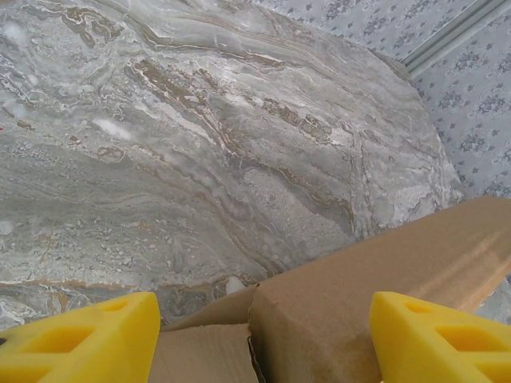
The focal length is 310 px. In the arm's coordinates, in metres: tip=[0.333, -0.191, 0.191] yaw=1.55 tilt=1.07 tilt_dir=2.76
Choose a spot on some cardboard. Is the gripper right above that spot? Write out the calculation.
Cardboard: pixel (448, 258)
Spot straight below the gripper: (131, 343)
Error right in the image ≈ 0.120 m
Error up in the image ≈ 0.037 m
Image right, in the arm's axes = (cos(yaw), sin(yaw)) = (cos(1.55), sin(1.55)) = (0.021, 1.000)
Image up, in the arm's axes = (-sin(yaw), cos(yaw)) = (-1.000, 0.021)
Move = error right × image right + error up × image up = 0.120 × (0.021, 1.000) + 0.037 × (-1.000, 0.021) = (-0.034, 0.121) m
Target = tip + move = (0.333, -0.191) + (-0.034, 0.121) = (0.299, -0.070) m
Distance to move = √((-0.034)² + 0.121²) = 0.126 m
Lined up (within 0.02 m)? 0.126 ≥ 0.02, so no
